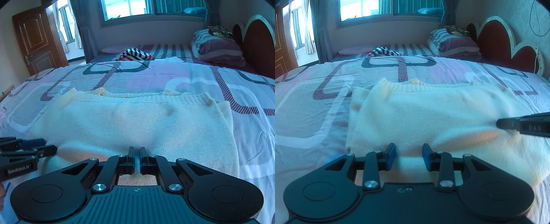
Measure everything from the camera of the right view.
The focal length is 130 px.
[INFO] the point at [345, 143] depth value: 17 cm
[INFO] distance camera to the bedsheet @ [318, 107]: 23 cm
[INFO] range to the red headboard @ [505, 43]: 87 cm
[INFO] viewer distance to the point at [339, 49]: 156 cm
